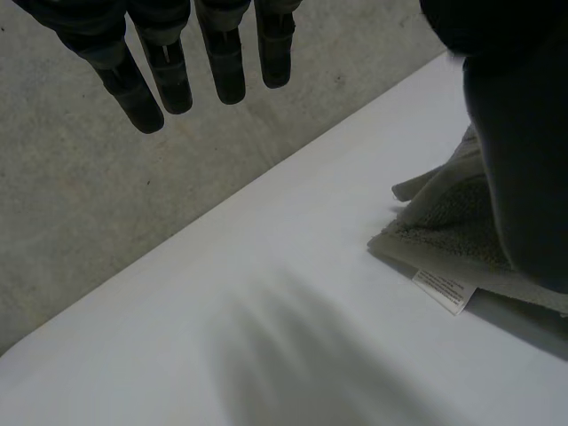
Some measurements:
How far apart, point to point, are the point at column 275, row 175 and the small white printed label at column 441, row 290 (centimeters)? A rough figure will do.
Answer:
about 43cm
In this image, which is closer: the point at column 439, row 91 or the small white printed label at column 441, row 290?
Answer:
the small white printed label at column 441, row 290
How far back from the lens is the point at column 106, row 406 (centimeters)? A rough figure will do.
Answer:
about 30cm
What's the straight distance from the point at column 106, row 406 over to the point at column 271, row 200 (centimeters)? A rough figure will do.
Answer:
about 33cm
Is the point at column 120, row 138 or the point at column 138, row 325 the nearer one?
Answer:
the point at column 138, row 325
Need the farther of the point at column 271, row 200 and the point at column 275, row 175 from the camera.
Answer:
the point at column 275, row 175
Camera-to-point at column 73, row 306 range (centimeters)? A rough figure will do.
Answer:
about 56cm
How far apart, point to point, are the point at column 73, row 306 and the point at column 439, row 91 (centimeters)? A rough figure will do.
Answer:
about 70cm
